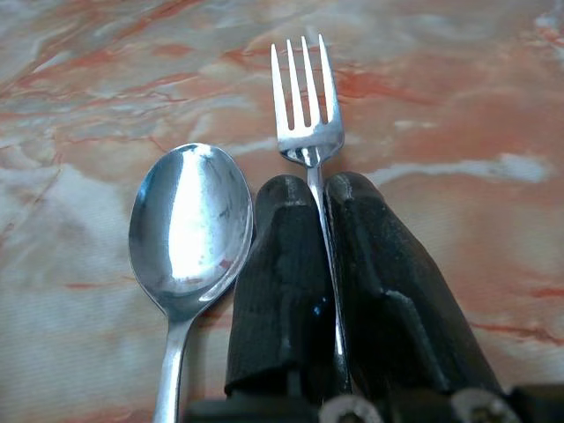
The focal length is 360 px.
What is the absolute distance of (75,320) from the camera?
11.0 centimetres

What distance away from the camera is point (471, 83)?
17.6 centimetres

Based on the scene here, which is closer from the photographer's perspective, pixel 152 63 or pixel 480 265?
pixel 480 265

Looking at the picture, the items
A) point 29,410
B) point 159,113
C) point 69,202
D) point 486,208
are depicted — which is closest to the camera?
point 29,410

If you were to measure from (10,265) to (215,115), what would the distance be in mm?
107

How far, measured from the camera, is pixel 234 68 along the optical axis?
21.1 centimetres

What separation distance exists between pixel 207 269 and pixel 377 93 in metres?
0.126

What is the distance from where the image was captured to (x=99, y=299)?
11.4 cm

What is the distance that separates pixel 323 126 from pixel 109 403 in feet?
0.366

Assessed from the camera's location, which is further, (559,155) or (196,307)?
(559,155)

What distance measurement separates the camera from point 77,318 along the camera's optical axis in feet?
0.363

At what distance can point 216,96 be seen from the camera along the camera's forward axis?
19.1 centimetres

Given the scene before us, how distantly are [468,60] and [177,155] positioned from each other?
0.544 ft

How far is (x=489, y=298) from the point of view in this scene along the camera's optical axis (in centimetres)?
10.2

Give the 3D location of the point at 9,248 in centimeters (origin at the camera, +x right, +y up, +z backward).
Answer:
(-10.4, -1.5, -13.3)

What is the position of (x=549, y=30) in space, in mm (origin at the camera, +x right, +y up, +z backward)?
(156, 105, -207)

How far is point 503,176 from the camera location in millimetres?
132

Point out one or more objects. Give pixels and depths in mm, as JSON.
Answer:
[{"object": "fork", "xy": [310, 142], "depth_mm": 133}]
